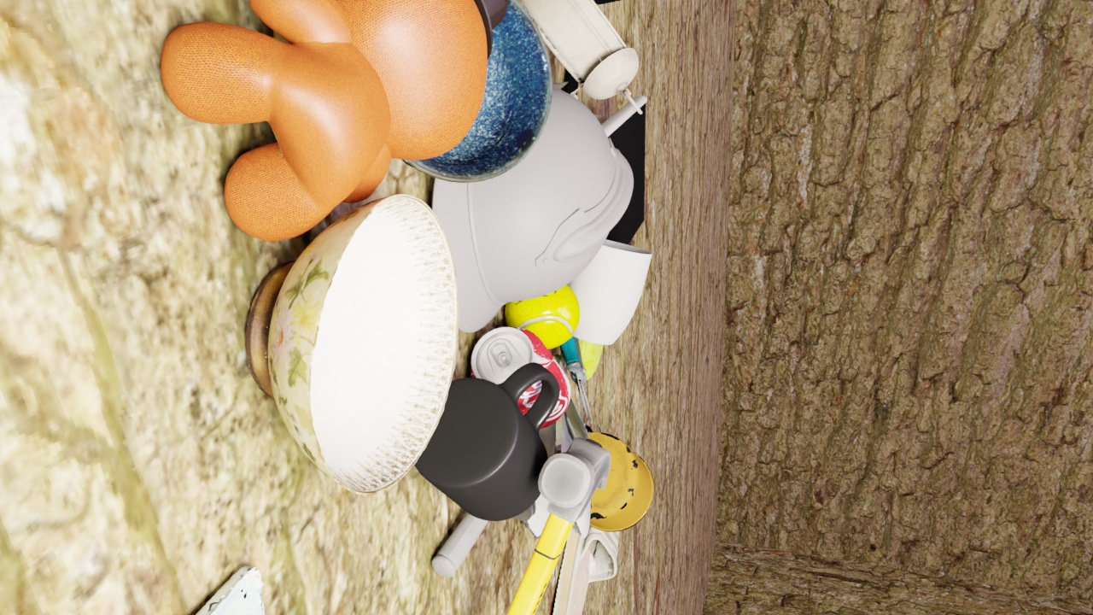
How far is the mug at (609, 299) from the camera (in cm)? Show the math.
Opposite edges: (619, 243), (590, 342)
True span ≈ 9.8 cm
Apparent span = sqrt((619 - 590)^2 + (342 - 243)^2) = 103 px
Focal length ≈ 780 px
Depth = focal length * true span / apparent span = 780 * 9.8 / 103 = 74.2 cm
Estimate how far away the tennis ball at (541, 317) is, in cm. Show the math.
Opposite edges: (506, 324), (578, 301)
True span ≈ 6.6 cm
Apparent span = sqrt((578 - 506)^2 + (324 - 301)^2) = 76 px
Depth = focal length * true span / apparent span = 780 * 6.6 / 76 = 67.7 cm
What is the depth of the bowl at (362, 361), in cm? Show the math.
Opposite edges: (362, 205), (362, 493)
True span ≈ 14.3 cm
Apparent span = 493 - 205 = 288 px
Depth = focal length * true span / apparent span = 780 * 14.3 / 288 = 38.7 cm
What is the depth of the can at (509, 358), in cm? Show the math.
Opposite edges: (477, 340), (567, 408)
True span ≈ 9.3 cm
Apparent span = sqrt((567 - 477)^2 + (408 - 340)^2) = 113 px
Depth = focal length * true span / apparent span = 780 * 9.3 / 113 = 64.2 cm
